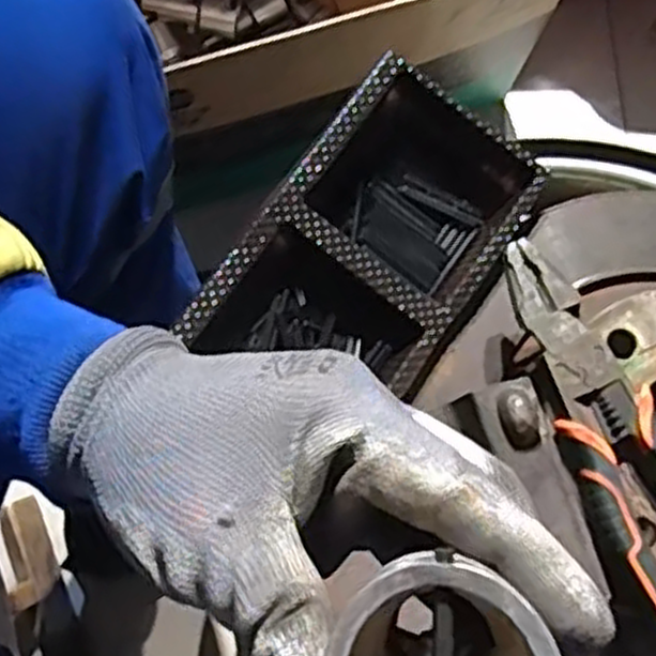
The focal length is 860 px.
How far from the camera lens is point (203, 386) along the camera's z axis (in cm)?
23.6

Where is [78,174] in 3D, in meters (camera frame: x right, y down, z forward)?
(-0.118, -0.073, 0.396)

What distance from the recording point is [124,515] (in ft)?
0.757

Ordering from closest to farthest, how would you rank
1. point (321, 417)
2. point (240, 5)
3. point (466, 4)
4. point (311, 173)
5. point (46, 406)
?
point (321, 417) < point (46, 406) < point (311, 173) < point (466, 4) < point (240, 5)

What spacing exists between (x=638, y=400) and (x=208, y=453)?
0.255 metres

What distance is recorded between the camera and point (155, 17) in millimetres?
779

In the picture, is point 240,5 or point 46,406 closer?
point 46,406

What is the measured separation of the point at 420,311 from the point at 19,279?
0.774 ft

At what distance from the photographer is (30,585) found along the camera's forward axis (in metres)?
0.738

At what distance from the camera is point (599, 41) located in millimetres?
841

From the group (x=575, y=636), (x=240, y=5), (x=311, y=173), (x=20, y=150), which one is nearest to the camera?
(x=575, y=636)

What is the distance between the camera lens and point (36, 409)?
0.252 m

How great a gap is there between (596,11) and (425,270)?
489mm

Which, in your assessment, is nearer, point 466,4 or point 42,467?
point 42,467

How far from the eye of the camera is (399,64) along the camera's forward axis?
0.451 m

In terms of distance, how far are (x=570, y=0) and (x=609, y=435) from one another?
558 mm

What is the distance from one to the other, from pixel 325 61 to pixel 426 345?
0.260 meters

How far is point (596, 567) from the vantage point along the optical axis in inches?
15.06

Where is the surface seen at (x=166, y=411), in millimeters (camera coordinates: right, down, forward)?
(-44, 22, 236)

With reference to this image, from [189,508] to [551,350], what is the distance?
0.801 ft

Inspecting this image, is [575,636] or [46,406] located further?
[46,406]

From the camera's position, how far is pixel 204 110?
0.632 m

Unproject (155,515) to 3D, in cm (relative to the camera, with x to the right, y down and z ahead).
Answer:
(-4.5, 4.8, 22.6)
